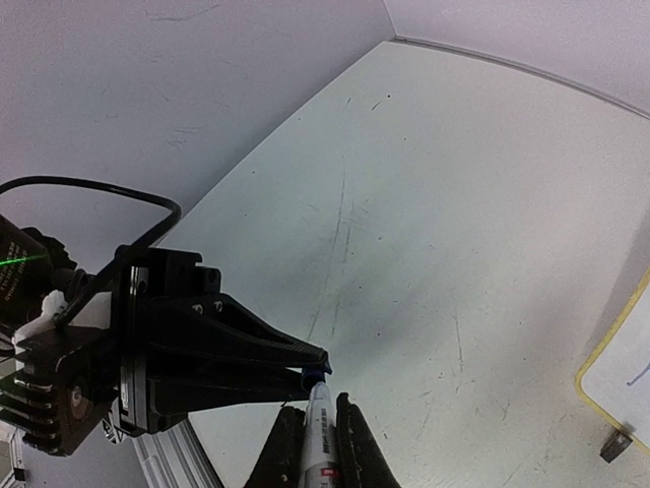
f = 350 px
Please give distance of the point at (247, 25) from the point at (461, 354). Measure in centimeters. about 59.7 cm
Tell me: the point at (461, 354) or the point at (544, 176), which is nearer the camera? the point at (461, 354)
which one is more distant the point at (71, 156) or the point at (327, 34) the point at (327, 34)
camera to the point at (247, 25) distance pls
Measure in centimeters. about 52.9 cm
Depth estimate for the point at (397, 189), please. Measure in centimeters. about 43.5 cm
How far do you reckon the point at (126, 446) is from the point at (327, 34)? Measure in centimeters. about 80.9 cm
Tell me the distance between the camera and the point at (126, 446). Measure in centimeters. about 39.4 cm
How far would I have to move to get from the point at (71, 156) to the point at (397, 189) in a straight line? Measure in centimeters. about 51.2 cm
